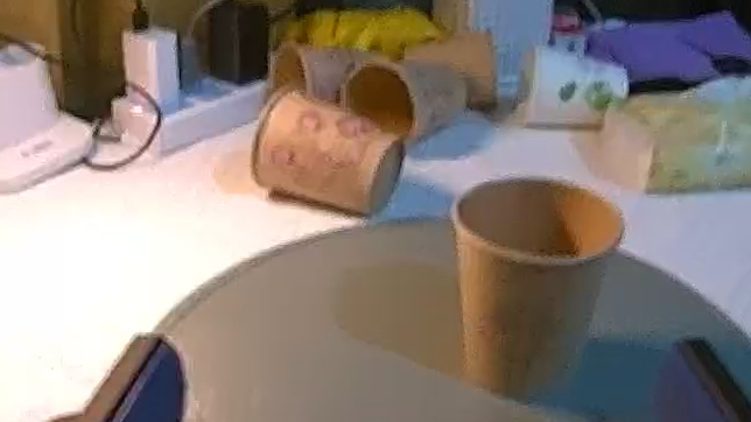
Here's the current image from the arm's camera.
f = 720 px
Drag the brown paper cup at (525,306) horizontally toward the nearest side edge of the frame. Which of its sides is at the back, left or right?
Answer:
Left
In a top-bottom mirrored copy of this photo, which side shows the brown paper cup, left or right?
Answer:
Right
